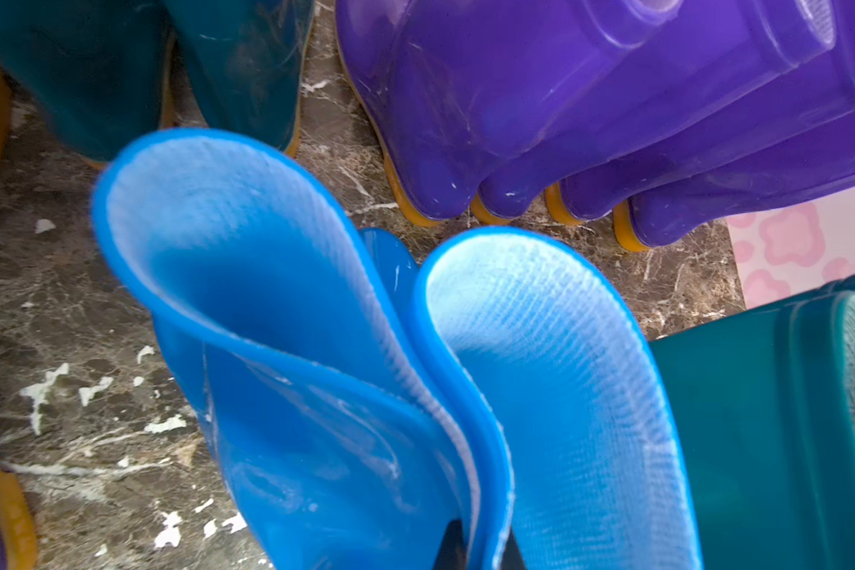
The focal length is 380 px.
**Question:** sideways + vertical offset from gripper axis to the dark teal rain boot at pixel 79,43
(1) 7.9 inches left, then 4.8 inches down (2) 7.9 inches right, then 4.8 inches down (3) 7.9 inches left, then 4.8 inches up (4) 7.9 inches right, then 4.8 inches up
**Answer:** 3

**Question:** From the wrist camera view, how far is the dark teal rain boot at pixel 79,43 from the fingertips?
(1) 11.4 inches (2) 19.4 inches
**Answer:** 1

